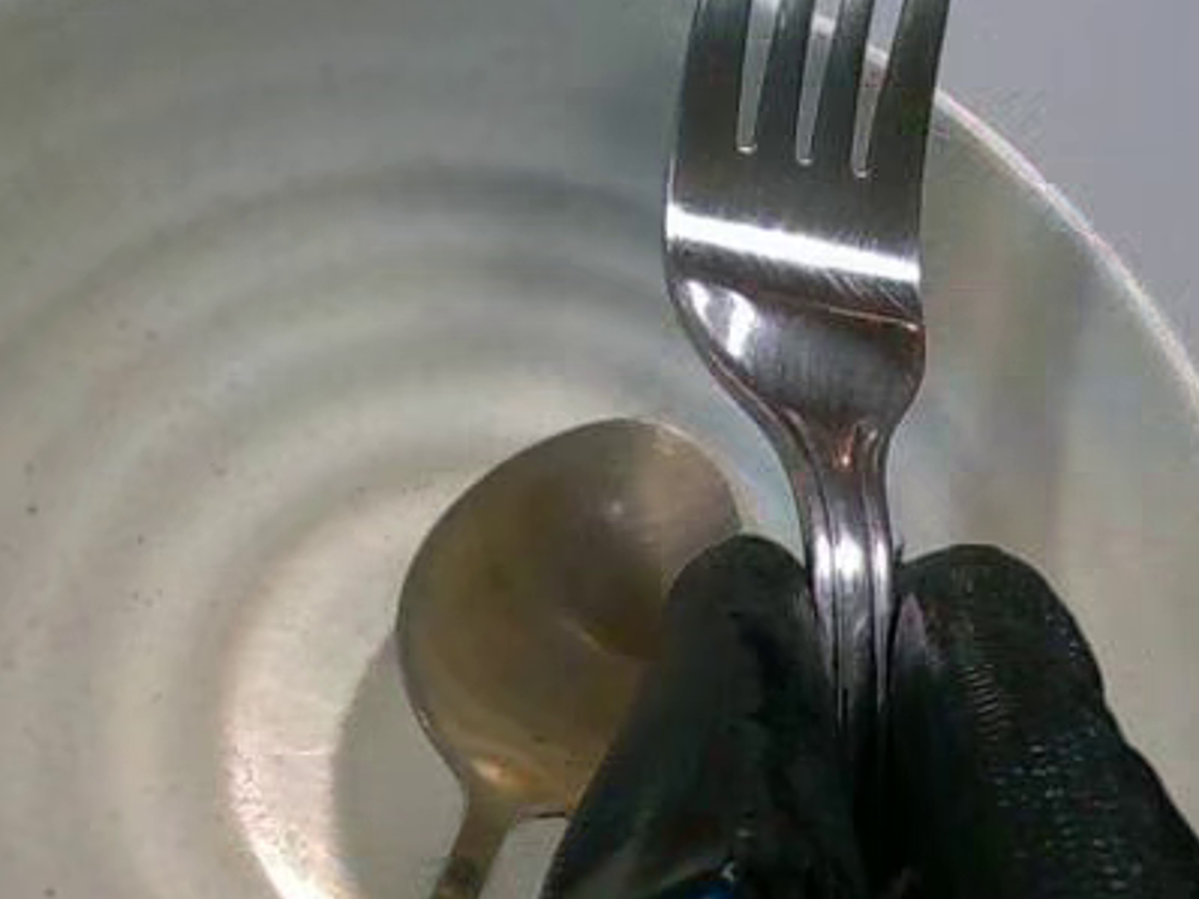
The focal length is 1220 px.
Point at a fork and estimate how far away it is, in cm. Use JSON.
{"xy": [794, 266], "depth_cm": 12.2}
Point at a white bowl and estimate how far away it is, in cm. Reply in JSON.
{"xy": [220, 233], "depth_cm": 14.4}
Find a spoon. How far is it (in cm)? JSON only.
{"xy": [539, 578], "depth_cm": 14.3}
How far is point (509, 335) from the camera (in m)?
0.162
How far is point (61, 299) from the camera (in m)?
0.136
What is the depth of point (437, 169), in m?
0.151
